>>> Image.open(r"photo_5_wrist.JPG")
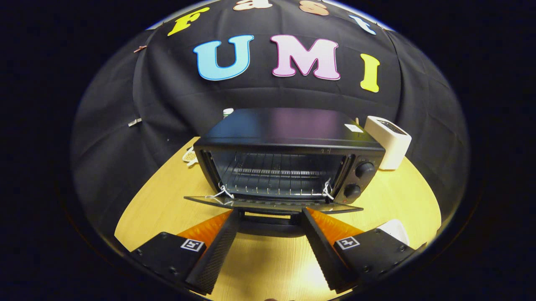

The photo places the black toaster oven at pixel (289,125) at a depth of 25cm.
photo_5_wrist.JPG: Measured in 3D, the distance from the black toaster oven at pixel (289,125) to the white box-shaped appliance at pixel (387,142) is 38cm.
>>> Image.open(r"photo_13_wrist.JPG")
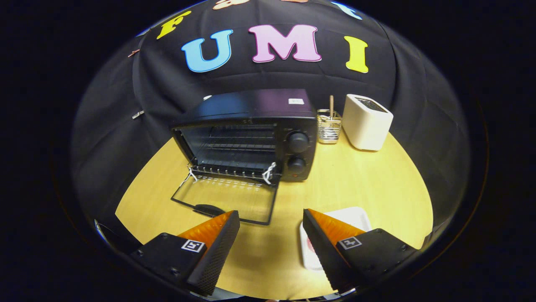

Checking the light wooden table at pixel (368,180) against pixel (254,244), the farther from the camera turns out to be the light wooden table at pixel (368,180).
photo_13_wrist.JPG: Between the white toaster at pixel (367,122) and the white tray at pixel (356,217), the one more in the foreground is the white tray.
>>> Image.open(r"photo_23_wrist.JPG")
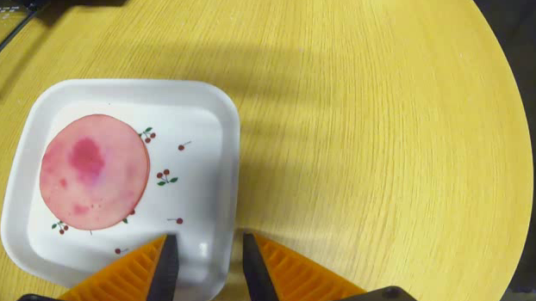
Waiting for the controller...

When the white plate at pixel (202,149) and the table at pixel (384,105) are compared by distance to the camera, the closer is the white plate.
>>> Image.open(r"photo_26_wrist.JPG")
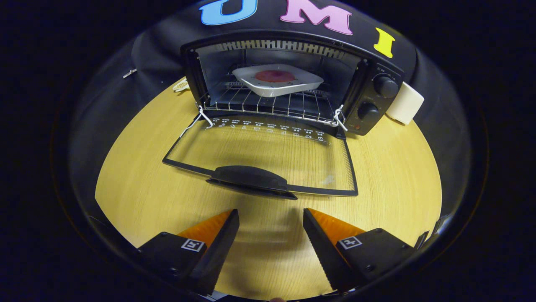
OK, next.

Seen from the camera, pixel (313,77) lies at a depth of 22cm.
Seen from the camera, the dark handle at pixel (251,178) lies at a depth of 14cm.
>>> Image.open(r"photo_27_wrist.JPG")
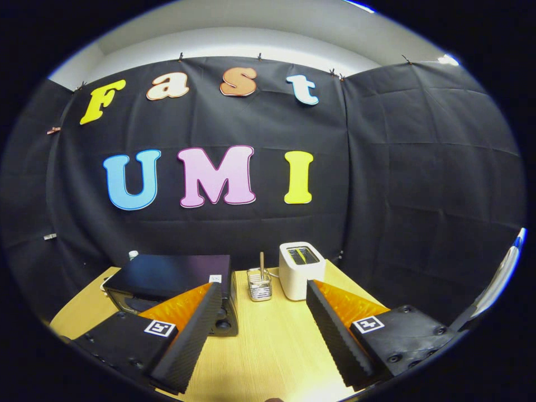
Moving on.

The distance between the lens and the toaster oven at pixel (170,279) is 36cm.
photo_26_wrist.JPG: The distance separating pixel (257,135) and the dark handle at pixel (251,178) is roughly 12cm.
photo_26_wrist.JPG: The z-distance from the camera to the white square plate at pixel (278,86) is 19cm.
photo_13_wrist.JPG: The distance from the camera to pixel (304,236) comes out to 22cm.
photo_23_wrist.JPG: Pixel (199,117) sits 19cm from the camera.
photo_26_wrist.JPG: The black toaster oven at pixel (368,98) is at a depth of 15cm.
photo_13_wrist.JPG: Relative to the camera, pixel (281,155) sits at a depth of 29cm.
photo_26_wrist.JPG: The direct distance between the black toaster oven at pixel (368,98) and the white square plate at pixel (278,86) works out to 15cm.
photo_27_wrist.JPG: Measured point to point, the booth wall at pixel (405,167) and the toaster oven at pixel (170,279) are 119cm apart.
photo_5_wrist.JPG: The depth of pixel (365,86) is 57cm.
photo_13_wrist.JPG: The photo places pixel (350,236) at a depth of 7cm.
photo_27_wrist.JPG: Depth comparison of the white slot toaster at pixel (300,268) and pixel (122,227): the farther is pixel (122,227).
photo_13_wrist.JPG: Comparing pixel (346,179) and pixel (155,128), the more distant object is pixel (155,128).
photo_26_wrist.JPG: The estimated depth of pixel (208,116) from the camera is 22cm.
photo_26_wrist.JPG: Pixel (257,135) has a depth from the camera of 24cm.
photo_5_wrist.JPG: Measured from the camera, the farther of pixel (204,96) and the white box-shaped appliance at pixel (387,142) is pixel (204,96).
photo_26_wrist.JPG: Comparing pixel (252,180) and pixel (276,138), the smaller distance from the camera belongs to pixel (252,180).
